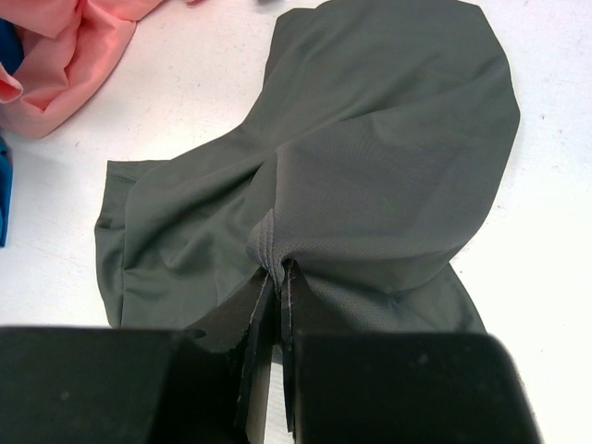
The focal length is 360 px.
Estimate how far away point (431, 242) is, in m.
0.255
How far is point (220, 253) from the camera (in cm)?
26.8
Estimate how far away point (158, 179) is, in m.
0.291
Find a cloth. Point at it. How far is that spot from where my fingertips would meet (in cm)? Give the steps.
Where the fingertips would meet: at (280, 267), depth ≈ 14.9 cm
Cloth: at (363, 166), depth ≈ 26.1 cm
Ahead = object depth - fingertip depth = 26.1 - 14.9 = 11.2 cm
Right of the fingertips ≈ 5.4 cm
Down from the fingertips ≈ -6.1 cm
Total distance = sqrt(ahead^2 + right^2 + down^2) = sqrt(11.2^2 + 5.4^2 + (-6.1)^2) = 13.8 cm
